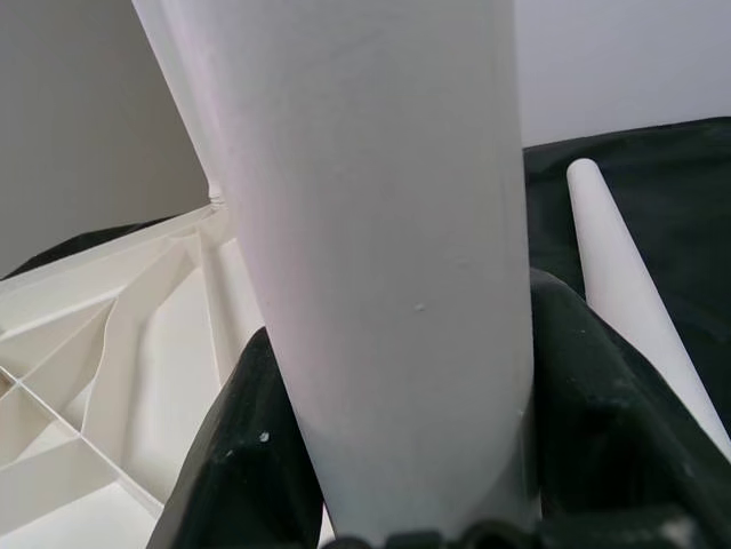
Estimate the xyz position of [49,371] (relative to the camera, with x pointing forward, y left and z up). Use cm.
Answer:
(35.1, 24.4, -7.9)

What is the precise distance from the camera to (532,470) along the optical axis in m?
0.067

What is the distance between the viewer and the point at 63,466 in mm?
274

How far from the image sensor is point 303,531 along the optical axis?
6.4 cm

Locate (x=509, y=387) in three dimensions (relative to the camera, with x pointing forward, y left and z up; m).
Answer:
(0.060, -0.018, -0.015)

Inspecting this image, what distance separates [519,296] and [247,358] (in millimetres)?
40

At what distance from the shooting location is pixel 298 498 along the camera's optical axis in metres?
0.062

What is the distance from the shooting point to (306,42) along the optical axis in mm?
54

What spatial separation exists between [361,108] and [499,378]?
38 mm

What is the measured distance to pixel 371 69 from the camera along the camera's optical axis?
5.5cm

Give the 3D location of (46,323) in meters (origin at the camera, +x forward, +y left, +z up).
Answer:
(0.404, 0.284, -0.048)

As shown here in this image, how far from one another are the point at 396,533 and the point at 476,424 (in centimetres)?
2.1

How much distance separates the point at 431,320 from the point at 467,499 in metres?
0.027

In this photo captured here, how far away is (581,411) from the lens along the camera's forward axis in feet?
0.182

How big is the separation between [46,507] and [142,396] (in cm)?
8.3

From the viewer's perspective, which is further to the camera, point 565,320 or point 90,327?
point 90,327

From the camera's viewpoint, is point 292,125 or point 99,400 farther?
point 99,400

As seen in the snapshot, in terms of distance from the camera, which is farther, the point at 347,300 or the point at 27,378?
the point at 27,378

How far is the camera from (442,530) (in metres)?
0.065

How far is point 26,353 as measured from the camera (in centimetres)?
40.5

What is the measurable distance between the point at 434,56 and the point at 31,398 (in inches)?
15.68
